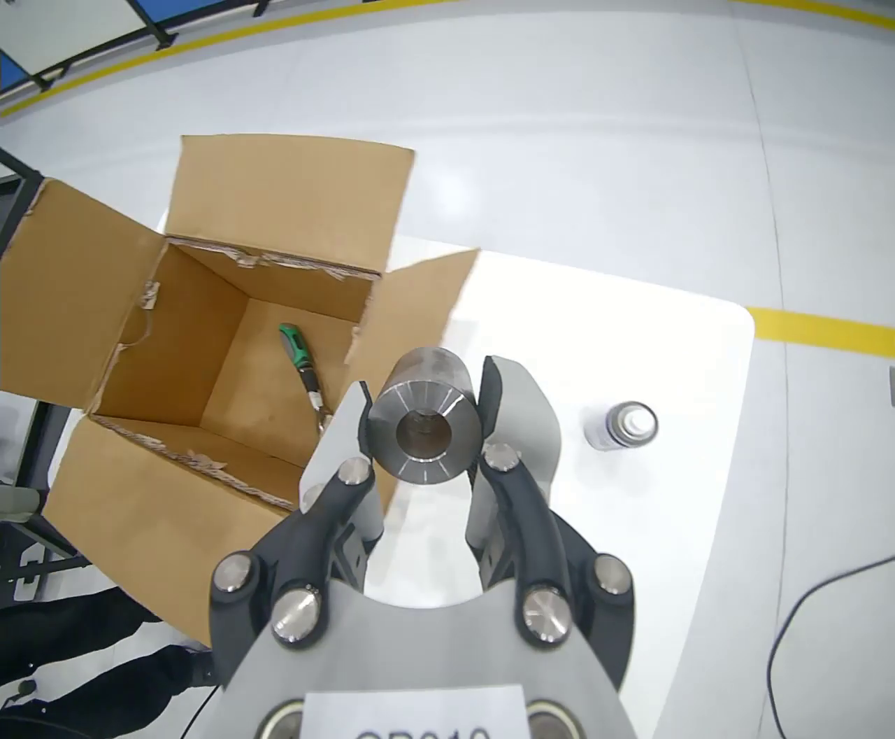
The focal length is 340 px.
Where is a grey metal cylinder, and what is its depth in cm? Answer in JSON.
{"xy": [426, 419], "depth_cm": 10.9}
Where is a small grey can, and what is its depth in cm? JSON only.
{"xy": [622, 425], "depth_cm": 30.2}
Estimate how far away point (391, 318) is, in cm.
28.5
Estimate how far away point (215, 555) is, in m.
0.280
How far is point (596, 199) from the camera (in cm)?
111.9
